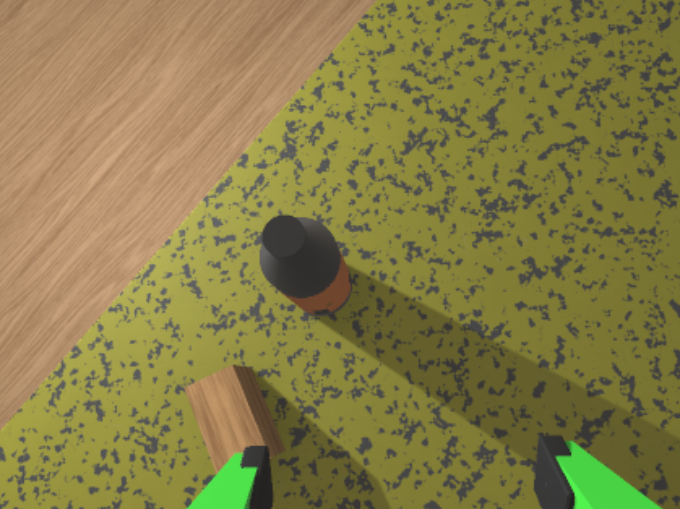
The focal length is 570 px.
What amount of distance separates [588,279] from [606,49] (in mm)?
253

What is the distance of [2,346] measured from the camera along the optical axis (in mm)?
1360

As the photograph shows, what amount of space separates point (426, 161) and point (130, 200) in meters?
1.02

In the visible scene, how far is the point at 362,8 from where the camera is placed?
1.47m

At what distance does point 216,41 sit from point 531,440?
4.315 ft

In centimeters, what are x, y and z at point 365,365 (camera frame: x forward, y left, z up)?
(54.7, -2.5, -10.7)

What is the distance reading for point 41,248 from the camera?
1.41m

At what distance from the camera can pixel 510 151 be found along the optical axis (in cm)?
58.2

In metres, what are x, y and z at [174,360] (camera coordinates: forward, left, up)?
(0.569, 0.163, -0.105)

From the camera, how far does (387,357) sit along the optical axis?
21.52 inches

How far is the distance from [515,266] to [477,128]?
15.1 cm

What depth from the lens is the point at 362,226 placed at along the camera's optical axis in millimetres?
580

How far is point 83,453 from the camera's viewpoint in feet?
1.83

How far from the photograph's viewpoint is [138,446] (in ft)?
1.81

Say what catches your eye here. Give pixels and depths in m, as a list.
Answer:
- block (232,414): 0.487 m
- bottle (305,265): 0.413 m
